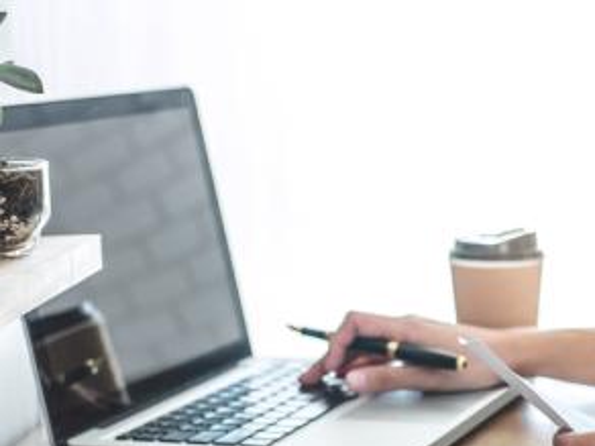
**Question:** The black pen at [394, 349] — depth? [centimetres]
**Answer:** 148.7 cm.

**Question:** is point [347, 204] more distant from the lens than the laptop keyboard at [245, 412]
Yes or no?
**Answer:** Yes.

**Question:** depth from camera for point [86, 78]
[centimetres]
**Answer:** 175.4 cm.

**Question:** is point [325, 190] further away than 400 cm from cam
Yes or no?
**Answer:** No.

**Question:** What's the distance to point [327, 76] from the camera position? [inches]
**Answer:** 70.7 in.

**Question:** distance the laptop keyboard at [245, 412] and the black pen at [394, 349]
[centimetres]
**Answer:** 11.9 cm.

